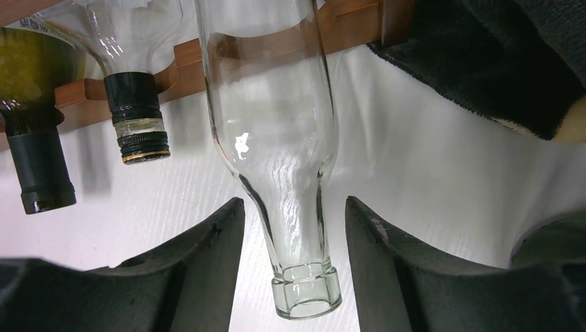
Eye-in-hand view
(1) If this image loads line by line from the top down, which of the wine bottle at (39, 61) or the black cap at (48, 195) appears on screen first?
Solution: The wine bottle
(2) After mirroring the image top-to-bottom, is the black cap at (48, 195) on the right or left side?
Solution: Left
